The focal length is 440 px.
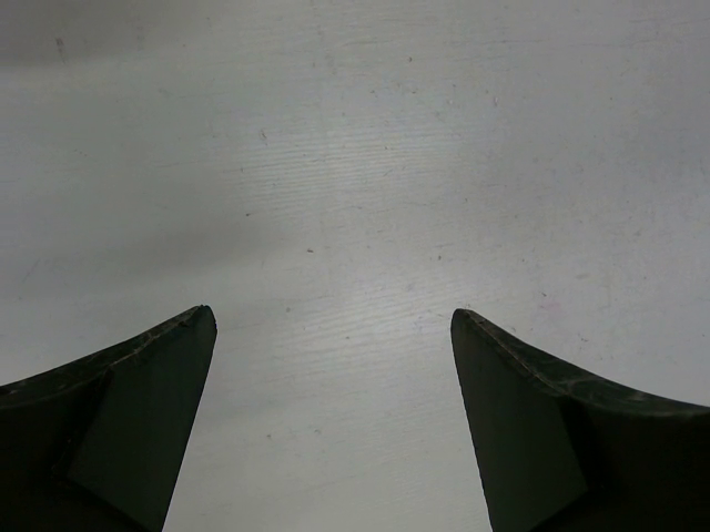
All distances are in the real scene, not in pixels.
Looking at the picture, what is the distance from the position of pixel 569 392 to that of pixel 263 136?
0.247 meters

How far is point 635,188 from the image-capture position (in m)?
0.345

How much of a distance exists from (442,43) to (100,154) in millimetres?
233

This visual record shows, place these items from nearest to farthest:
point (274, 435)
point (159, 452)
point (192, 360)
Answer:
1. point (159, 452)
2. point (192, 360)
3. point (274, 435)

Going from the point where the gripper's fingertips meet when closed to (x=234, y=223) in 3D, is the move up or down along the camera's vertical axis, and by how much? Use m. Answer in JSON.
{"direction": "up", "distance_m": 0.047}

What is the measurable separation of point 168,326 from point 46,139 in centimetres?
20.6

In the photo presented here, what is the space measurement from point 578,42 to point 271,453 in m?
0.375

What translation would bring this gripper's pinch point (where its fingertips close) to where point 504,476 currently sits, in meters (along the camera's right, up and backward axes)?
(0.042, -0.031, 0.049)

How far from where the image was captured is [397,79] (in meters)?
0.292

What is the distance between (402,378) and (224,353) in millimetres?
130

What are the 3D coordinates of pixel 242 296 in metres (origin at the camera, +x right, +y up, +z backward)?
(-0.070, -0.018, -0.291)

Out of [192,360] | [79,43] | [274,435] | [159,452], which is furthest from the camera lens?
[274,435]

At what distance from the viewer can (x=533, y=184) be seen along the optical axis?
1.066 ft

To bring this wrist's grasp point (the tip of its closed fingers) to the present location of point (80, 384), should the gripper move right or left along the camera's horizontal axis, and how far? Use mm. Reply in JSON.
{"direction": "left", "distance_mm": 45}

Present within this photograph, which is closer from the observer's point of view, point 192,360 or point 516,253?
point 192,360

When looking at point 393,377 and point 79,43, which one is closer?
point 79,43

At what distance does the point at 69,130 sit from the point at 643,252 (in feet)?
1.404

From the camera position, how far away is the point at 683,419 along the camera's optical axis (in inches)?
1.83

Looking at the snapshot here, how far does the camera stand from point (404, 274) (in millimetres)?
313

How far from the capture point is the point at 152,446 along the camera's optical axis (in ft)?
0.345

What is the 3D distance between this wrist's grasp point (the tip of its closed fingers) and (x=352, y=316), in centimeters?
16.1

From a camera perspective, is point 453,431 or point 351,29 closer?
point 351,29

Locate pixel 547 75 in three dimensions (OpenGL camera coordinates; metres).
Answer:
(0.147, 0.142, -0.315)

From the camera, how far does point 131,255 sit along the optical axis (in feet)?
0.895

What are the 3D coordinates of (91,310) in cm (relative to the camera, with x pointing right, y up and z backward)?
(-16.1, -2.6, -27.3)

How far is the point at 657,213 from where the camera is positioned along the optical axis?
13.91 inches

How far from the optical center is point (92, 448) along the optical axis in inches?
3.20
